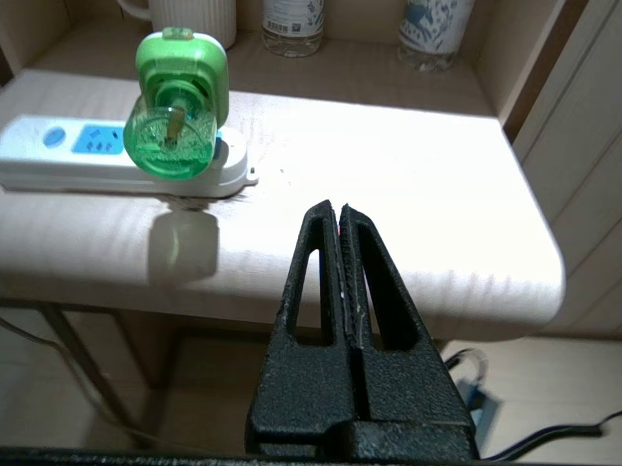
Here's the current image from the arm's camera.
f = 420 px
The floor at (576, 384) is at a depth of 104.3 cm.
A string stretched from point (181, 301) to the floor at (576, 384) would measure 110.6 cm.
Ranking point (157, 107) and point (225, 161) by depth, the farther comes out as point (225, 161).
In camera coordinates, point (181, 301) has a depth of 30.4 cm.
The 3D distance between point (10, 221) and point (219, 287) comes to 15.9 cm.
